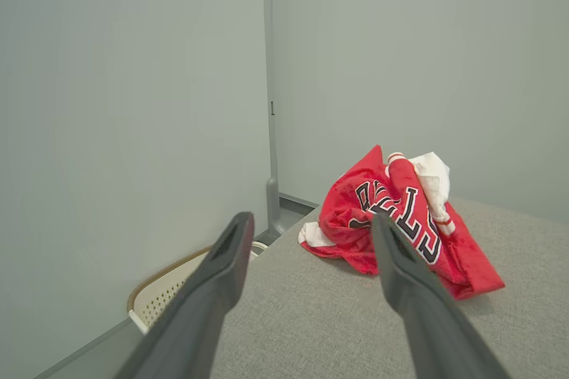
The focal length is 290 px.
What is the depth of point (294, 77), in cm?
90.7
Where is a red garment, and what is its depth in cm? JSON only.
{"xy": [369, 191], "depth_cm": 35.4}
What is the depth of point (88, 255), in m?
0.50
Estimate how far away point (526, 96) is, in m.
0.62
